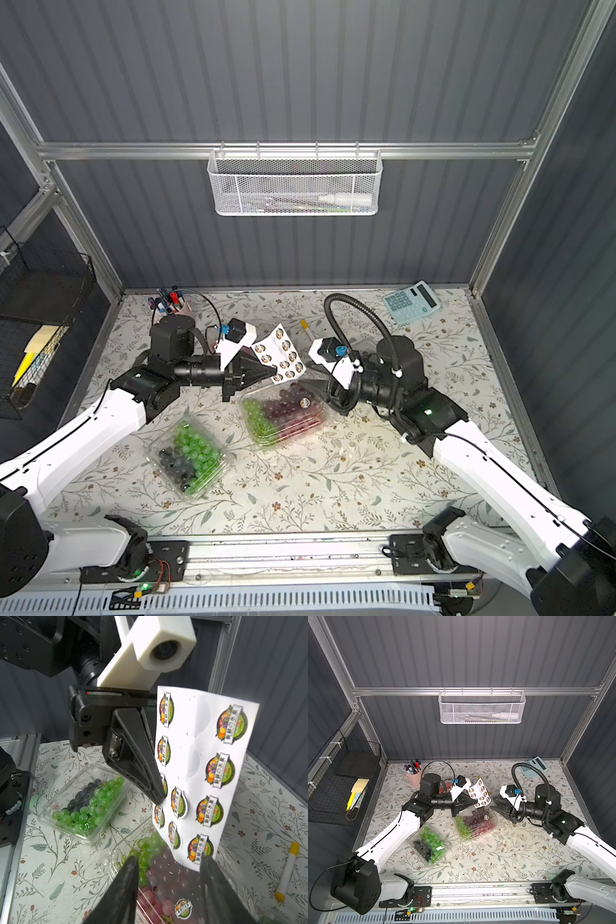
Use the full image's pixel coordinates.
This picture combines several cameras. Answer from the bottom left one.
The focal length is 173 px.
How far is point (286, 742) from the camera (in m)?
0.57
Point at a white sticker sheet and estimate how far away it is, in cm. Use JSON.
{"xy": [200, 765], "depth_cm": 11.2}
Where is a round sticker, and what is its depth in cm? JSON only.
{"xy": [183, 908], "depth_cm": 23.2}
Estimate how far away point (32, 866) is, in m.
0.33
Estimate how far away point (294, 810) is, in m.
0.49
